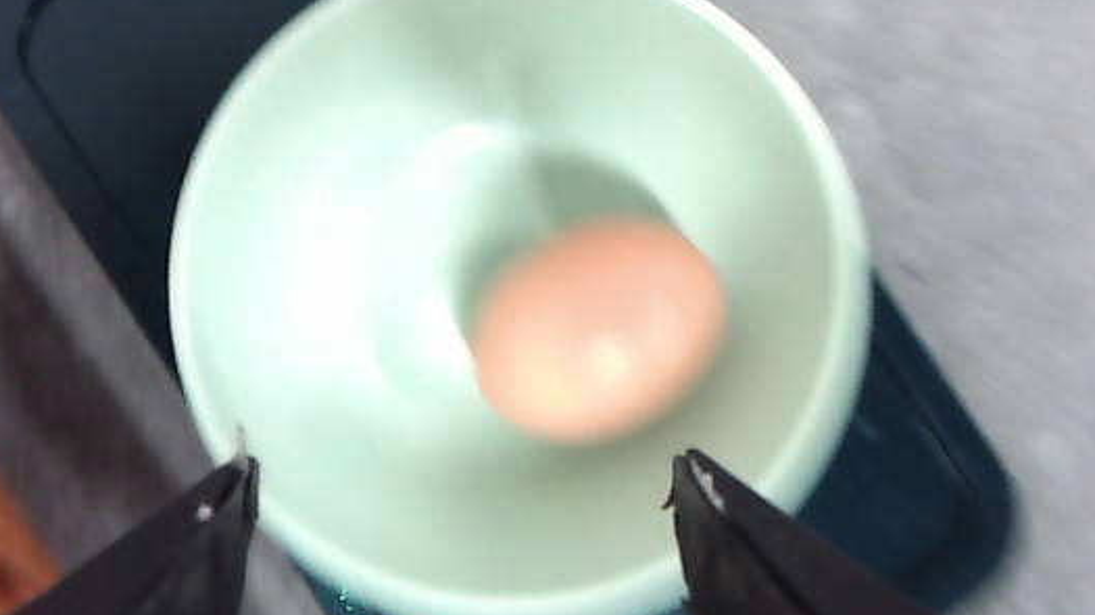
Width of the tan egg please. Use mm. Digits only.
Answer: 64
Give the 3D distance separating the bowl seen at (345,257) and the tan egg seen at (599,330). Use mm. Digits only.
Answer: 65
